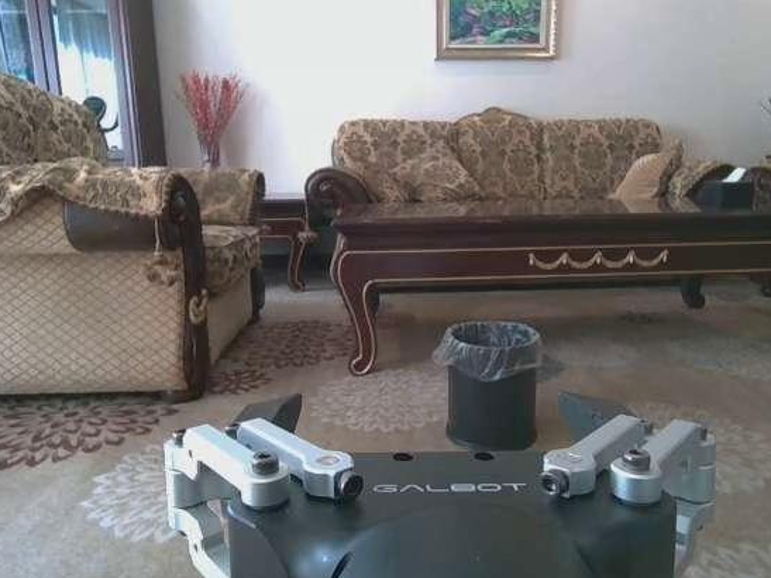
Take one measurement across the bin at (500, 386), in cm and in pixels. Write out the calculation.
Real size ≈ 20.8 cm
Edges: (447, 386), (536, 386)
Size in the image = 536 - 447 = 89 px
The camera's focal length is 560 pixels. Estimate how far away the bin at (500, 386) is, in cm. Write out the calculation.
Depth = focal length × real size / size in the image = 560 × 20.8 / 89 = 130.9 cm
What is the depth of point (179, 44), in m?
3.506
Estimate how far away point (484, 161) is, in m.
3.420
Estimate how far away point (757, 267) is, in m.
1.771
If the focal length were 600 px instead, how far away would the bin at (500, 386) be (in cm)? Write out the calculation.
Depth = focal length × real size / size in the image = 600 × 20.8 / 89 = 140.2 cm
